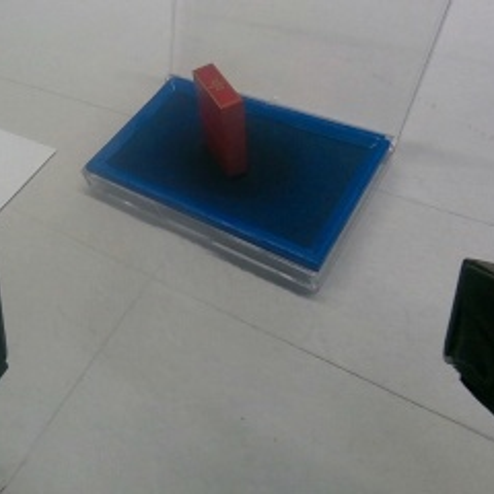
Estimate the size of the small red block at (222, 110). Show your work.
True span ≈ 5.0 cm
Edges: (215, 67), (233, 175)
Span in the image = √((233 - 215)² + (175 - 67)²) = 109 px
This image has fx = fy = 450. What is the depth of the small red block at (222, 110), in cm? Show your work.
Distance from the camera = focal length · true span / span in the image = 450 · 5.0 / 109 = 20.6 cm
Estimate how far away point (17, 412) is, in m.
0.19
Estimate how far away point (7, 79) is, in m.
0.33
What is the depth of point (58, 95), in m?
0.31
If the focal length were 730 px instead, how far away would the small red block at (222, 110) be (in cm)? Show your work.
Distance from the camera = focal length · true span / span in the image = 730 · 5.0 / 109 = 33.5 cm
